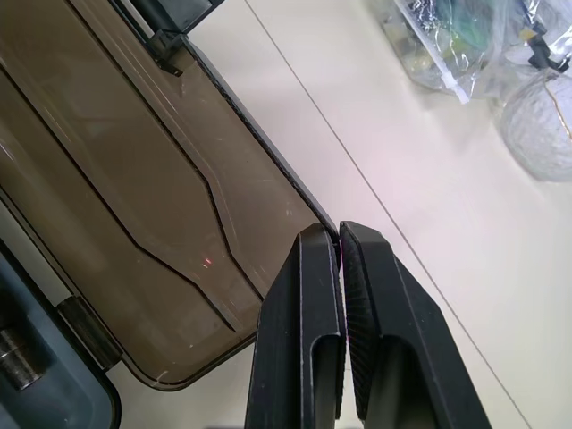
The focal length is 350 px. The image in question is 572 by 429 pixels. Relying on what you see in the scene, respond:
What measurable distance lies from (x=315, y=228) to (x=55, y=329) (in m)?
0.098

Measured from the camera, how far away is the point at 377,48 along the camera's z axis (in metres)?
0.321

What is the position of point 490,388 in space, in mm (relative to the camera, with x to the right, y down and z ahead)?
(133, 112, 225)

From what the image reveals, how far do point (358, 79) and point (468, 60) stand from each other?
0.140m

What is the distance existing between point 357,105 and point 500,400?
0.229 metres

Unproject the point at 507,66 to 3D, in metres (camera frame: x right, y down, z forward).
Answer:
(0.238, -0.157, 0.370)

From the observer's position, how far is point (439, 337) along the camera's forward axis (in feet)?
0.200

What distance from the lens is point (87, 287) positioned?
12.8 cm

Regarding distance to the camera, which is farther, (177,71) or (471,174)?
(471,174)

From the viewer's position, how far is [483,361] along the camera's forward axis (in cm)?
23.2

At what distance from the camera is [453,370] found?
57mm

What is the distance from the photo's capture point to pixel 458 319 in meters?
0.236

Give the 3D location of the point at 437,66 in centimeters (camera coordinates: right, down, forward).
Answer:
(14.0, -13.4, 31.6)

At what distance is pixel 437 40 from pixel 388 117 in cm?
8.9

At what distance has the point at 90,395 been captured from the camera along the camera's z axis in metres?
0.116

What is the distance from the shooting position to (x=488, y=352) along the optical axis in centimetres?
23.7

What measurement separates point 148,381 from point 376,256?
0.320 feet

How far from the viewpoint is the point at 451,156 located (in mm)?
322

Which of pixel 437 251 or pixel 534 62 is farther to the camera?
pixel 534 62

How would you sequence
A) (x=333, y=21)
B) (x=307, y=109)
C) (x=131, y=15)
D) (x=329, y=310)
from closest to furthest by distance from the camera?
1. (x=329, y=310)
2. (x=131, y=15)
3. (x=307, y=109)
4. (x=333, y=21)

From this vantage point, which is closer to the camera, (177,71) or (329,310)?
(329,310)

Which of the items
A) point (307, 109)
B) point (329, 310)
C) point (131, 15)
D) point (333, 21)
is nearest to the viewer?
point (329, 310)

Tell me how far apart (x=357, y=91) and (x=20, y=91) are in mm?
233
